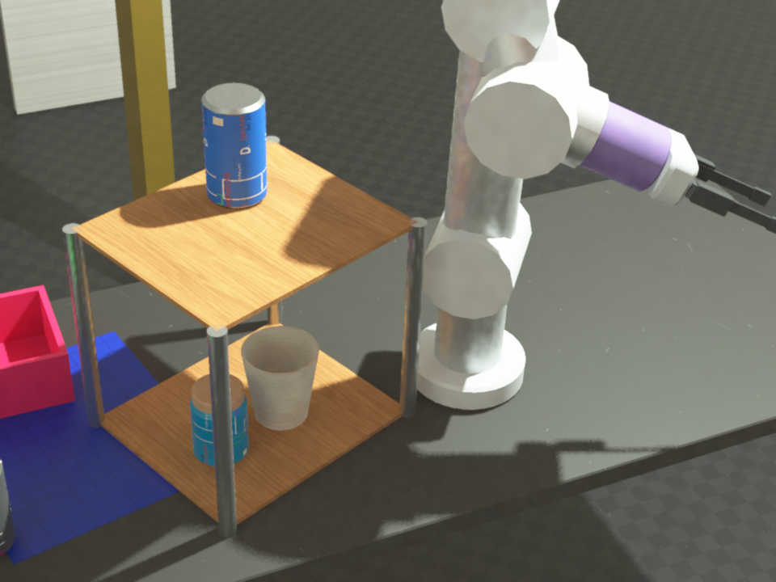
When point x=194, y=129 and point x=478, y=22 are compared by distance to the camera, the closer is point x=478, y=22.
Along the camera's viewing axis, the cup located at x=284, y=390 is 1.50 m out.
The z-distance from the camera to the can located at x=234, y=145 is 1.38 m.
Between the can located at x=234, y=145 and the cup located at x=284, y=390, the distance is 0.29 m.
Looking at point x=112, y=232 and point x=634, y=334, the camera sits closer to point x=112, y=232.
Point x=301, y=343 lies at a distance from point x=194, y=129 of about 2.30 m.
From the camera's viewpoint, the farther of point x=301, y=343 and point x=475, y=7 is point x=301, y=343.
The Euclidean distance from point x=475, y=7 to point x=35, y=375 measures 0.67 m.
